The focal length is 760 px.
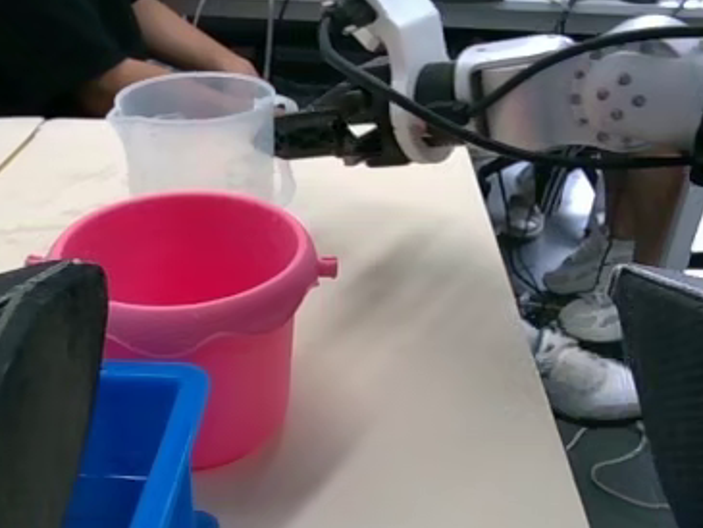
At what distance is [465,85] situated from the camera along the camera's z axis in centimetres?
39.4

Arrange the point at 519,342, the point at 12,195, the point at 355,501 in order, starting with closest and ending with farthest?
the point at 355,501, the point at 519,342, the point at 12,195

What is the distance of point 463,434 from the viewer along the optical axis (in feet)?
1.139

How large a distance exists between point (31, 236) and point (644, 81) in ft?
1.244

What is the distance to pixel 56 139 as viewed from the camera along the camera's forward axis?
2.179 feet

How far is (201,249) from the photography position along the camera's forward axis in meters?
0.355

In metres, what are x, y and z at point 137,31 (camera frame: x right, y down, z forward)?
(-0.296, -0.319, 1.061)

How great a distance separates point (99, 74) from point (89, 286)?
2.984 ft

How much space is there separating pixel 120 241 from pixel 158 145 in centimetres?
10.6

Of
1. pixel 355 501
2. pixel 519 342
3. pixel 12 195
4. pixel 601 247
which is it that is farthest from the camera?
pixel 601 247

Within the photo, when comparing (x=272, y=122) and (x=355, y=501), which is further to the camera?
(x=272, y=122)

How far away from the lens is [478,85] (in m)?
0.392

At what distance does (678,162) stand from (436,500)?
199mm

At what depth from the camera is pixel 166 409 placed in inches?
9.94

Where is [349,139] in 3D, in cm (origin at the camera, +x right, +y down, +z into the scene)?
(-0.2, -7.4, 46.3)

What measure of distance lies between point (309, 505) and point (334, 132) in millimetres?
232

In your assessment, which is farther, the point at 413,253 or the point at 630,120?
the point at 413,253

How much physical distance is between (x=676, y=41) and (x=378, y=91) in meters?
0.146

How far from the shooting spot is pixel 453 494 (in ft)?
1.032

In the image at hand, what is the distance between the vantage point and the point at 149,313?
10.43 inches

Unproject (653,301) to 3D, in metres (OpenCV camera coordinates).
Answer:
(0.036, 0.005, 0.092)

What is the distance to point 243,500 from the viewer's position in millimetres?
307
